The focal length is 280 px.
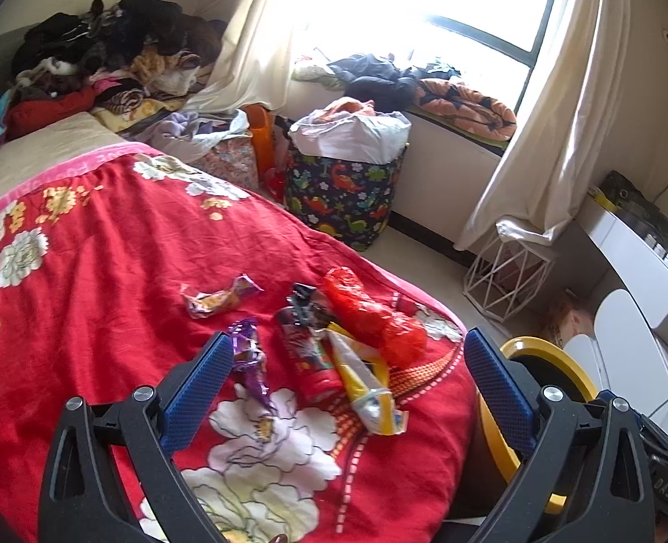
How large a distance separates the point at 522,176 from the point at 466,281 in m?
0.61

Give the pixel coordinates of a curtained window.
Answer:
(478, 5)

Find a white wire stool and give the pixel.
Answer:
(506, 281)

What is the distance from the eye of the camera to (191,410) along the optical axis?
0.251 feet

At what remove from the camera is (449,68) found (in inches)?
45.42

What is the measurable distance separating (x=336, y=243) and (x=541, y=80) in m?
1.25

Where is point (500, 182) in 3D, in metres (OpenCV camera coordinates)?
(0.736, -0.387, 1.059)

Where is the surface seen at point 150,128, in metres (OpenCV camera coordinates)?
(-0.918, -0.688, 1.054)

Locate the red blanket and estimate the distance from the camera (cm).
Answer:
(114,286), 22.4 cm

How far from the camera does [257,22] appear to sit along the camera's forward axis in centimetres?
106.5

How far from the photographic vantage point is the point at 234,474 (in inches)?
6.13

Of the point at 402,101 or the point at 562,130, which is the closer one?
the point at 562,130

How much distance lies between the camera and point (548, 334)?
998mm

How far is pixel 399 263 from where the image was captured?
1.37 metres

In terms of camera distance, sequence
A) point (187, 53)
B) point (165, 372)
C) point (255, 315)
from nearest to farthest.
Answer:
point (165, 372) → point (255, 315) → point (187, 53)

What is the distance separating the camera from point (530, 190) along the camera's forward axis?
1.04 meters

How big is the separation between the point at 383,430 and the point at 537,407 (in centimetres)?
16.2

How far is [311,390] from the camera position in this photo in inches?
8.74

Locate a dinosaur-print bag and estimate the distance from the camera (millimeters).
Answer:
(345, 190), 1128 millimeters

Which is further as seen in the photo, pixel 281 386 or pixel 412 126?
pixel 412 126

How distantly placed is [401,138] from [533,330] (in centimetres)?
116.5

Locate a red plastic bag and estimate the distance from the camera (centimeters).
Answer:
(372, 319), 26.1 centimeters
